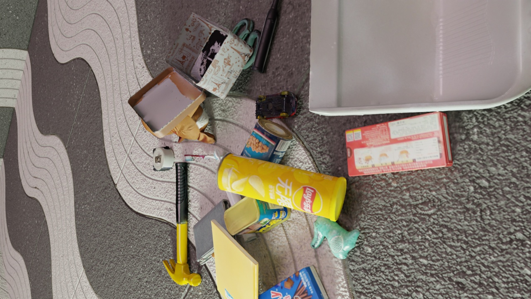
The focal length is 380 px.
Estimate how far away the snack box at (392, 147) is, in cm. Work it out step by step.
Opposite edges: (346, 149), (449, 138)
Physical size across the view ≈ 15.4 cm
Apparent size = √((449 − 346)² + (149 − 138)²) = 104 px
Distance = focal length × physical size ÷ apparent size = 380 × 15.4 ÷ 104 = 56.3 cm
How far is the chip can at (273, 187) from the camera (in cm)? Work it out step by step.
Opposite edges: (218, 166), (343, 201)
Physical size across the view ≈ 21.9 cm
Apparent size = √((343 − 218)² + (201 − 166)²) = 130 px
Distance = focal length × physical size ÷ apparent size = 380 × 21.9 ÷ 130 = 64.0 cm
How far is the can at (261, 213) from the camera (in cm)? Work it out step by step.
Opposite edges: (223, 218), (290, 210)
Physical size across the view ≈ 12.8 cm
Apparent size = √((290 − 223)² + (218 − 210)²) = 67 px
Distance = focal length × physical size ÷ apparent size = 380 × 12.8 ÷ 67 = 72.6 cm
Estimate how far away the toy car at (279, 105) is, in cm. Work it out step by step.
Opposite edges: (255, 106), (297, 103)
Physical size across the view ≈ 8.1 cm
Apparent size = √((297 − 255)² + (106 − 103)²) = 42 px
Distance = focal length × physical size ÷ apparent size = 380 × 8.1 ÷ 42 = 73.3 cm
